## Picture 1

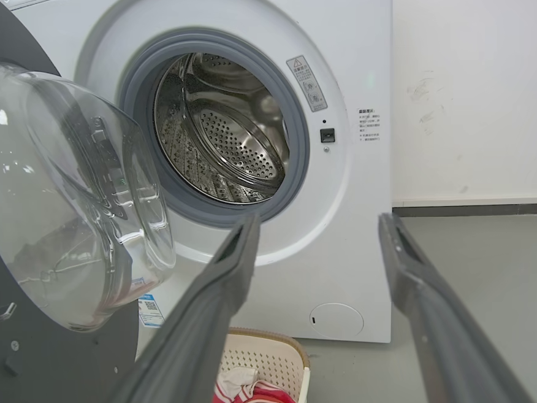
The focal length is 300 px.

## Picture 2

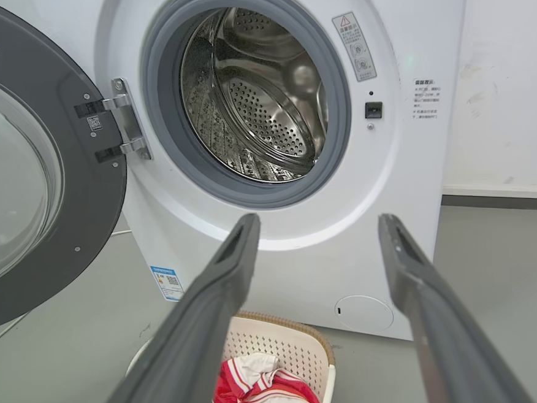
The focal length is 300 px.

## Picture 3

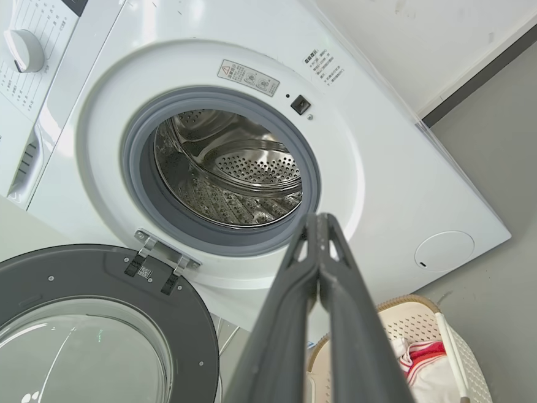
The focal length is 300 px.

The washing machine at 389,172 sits 0.464 m from the camera.
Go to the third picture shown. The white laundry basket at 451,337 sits 0.385 m from the camera.
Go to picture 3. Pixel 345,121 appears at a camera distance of 0.428 m.
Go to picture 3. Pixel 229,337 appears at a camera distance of 1.325 m.
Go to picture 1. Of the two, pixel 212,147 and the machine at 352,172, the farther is pixel 212,147.
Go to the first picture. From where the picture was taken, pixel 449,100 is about 0.893 m away.
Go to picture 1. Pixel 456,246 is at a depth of 0.892 m.
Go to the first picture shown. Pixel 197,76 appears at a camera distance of 0.883 m.
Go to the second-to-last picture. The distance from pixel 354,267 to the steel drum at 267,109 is 0.524 m.
